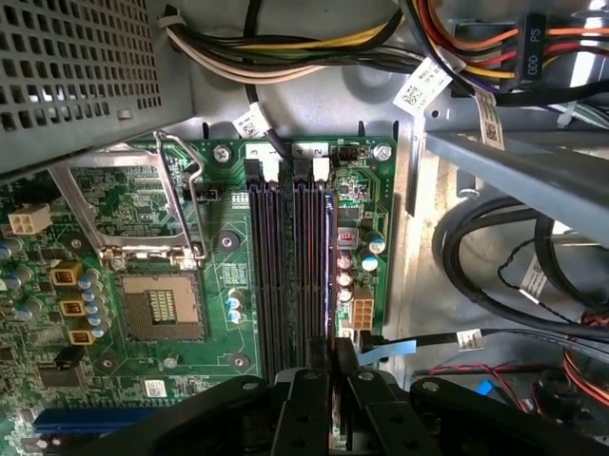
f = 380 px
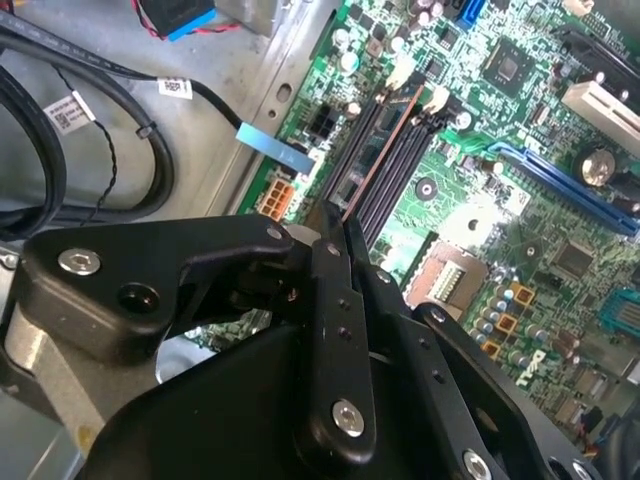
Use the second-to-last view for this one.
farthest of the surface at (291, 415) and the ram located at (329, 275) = the ram located at (329, 275)
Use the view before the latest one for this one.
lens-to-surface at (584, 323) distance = 20.6 centimetres
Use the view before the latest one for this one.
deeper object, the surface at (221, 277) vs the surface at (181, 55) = the surface at (221, 277)
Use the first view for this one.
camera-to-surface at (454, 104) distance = 16.6 centimetres
